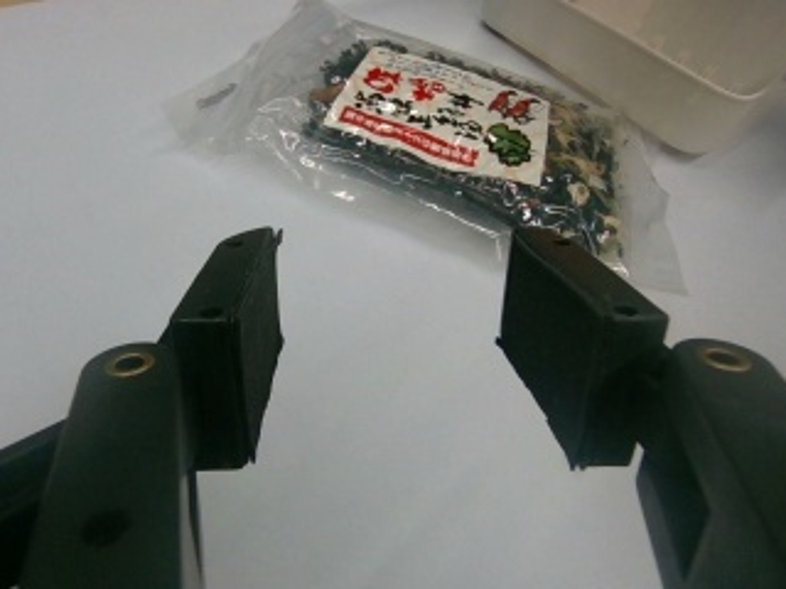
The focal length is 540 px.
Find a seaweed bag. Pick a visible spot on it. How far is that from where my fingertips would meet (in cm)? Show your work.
Where the fingertips would meet: pixel (382, 271), depth ≈ 10.8 cm
Seaweed bag: pixel (381, 114), depth ≈ 30.1 cm
Ahead = object depth − fingertip depth = 30.1 − 10.8 = 19.3 cm
Right of the fingertips ≈ 0.8 cm
Down from the fingertips ≈ -9.8 cm
Straight-line distance = √(ahead² + right² + down²) = √(19.3² + 0.8² + (-9.8)²) = 21.7 cm
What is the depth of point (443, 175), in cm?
28.1
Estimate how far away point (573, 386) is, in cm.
8.7
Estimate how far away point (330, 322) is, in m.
0.23
